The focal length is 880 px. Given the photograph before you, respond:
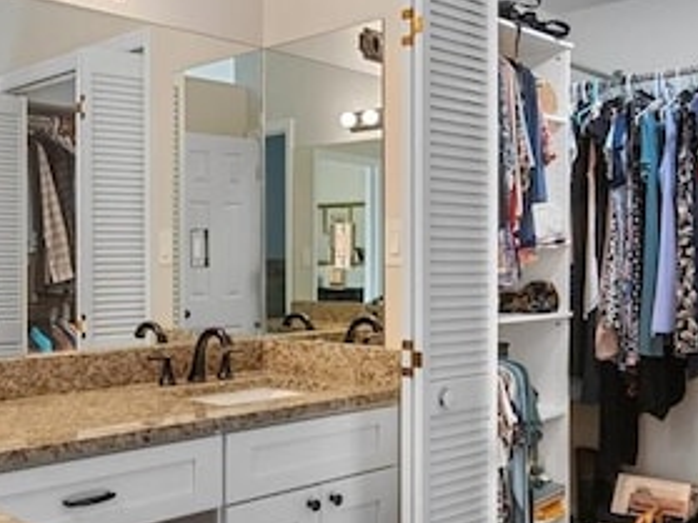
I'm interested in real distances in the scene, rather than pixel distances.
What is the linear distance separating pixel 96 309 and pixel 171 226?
0.36 m

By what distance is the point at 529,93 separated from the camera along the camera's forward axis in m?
3.05

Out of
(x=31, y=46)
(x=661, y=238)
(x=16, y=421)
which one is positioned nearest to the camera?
(x=16, y=421)

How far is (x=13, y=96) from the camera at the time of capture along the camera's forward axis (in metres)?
2.21

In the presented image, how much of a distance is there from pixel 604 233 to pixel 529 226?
0.65 meters

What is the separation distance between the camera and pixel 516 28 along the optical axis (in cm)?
307

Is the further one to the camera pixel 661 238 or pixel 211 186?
pixel 661 238

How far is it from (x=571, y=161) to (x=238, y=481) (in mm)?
2077

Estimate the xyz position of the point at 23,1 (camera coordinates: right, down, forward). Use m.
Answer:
(-0.85, -0.68, 2.21)

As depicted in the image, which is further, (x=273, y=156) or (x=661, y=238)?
(x=661, y=238)

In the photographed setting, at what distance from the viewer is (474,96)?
228cm

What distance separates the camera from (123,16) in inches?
97.1

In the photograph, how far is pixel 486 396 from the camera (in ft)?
7.66

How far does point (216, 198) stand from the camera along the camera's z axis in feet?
9.04

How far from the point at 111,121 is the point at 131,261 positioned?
16.2 inches

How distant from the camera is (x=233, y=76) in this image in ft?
9.16

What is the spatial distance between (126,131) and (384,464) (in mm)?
1200

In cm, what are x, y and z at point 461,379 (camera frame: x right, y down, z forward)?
(28, 30, 225)

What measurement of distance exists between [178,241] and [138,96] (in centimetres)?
45

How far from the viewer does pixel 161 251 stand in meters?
2.61

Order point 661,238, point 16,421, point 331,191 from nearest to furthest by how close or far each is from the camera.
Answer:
point 16,421 → point 331,191 → point 661,238

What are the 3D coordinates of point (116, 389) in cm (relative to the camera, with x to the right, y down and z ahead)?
(-65, 36, 241)

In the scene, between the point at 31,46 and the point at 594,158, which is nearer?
the point at 31,46
